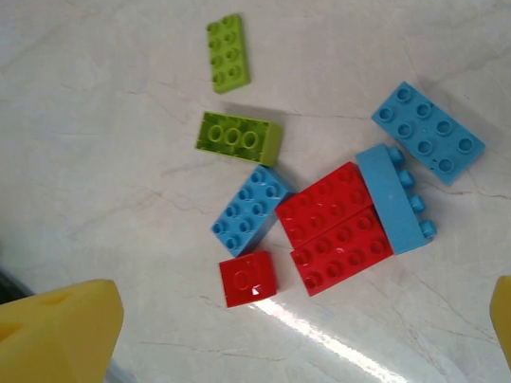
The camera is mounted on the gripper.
Input: To push the blue brick at pixel column 393, row 198 toward the small red brick at pixel column 247, row 276, should I put my hand on the right or left side of the blue brick at pixel column 393, row 198, as seen from the camera? Return JSON.
Output: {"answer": "right"}
Input: To slide the blue brick at pixel column 393, row 198 toward the lime brick at pixel column 238, row 136, which way do I push it, left or right, from the camera's view? Return JSON.
Output: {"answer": "left"}
Input: If you spun the picture half a turn, which of the small red brick at pixel column 247, row 276 or the blue brick at pixel column 393, row 198 would sit lower in the frame? Return JSON.
Output: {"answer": "the blue brick"}
Input: Reading the photo row by row from the top, which of the blue brick at pixel column 393, row 198 or the small red brick at pixel column 247, row 276 would you reach first? Return JSON.
Output: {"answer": "the blue brick"}
